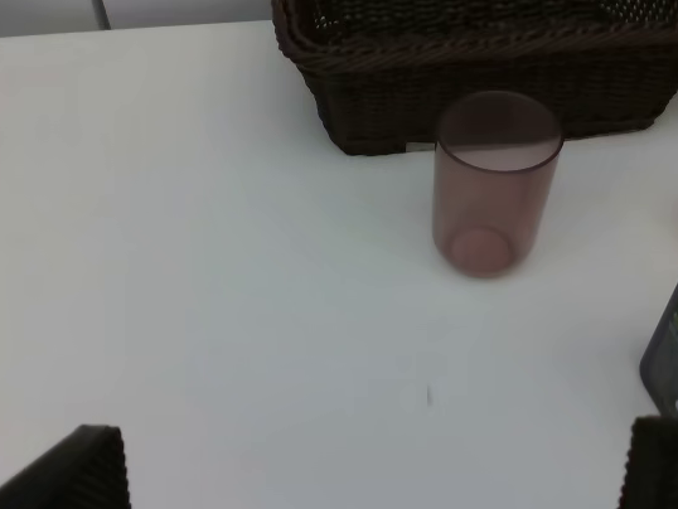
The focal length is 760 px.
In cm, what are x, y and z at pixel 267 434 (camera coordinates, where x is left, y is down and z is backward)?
(3.8, 9.7, -41.6)

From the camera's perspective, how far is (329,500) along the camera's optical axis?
390 millimetres

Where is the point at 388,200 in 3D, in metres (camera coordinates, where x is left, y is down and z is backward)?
(-0.034, -0.037, -0.528)

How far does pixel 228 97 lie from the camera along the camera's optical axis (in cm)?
60.8

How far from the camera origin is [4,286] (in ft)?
1.606

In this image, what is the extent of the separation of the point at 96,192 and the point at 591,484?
372 millimetres

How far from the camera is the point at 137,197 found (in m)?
0.539

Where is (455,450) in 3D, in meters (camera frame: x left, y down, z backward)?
(-0.062, 0.103, -0.406)

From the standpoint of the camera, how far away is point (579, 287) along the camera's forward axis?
0.473 meters

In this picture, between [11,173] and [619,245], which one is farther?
[11,173]

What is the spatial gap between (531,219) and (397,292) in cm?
9.3

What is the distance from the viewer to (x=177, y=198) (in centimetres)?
53.7

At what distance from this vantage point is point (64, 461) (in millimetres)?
96

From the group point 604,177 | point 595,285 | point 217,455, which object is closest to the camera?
point 217,455

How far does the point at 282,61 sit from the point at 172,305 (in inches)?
10.15

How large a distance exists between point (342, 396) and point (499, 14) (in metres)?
0.390

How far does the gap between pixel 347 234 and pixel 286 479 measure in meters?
0.173

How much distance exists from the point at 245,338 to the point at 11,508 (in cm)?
37.3

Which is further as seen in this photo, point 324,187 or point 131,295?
point 324,187

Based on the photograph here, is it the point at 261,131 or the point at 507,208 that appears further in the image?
the point at 261,131

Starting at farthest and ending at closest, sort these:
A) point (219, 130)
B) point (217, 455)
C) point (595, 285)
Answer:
point (219, 130) → point (595, 285) → point (217, 455)

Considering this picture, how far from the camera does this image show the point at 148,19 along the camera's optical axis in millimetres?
703

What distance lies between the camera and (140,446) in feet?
1.357
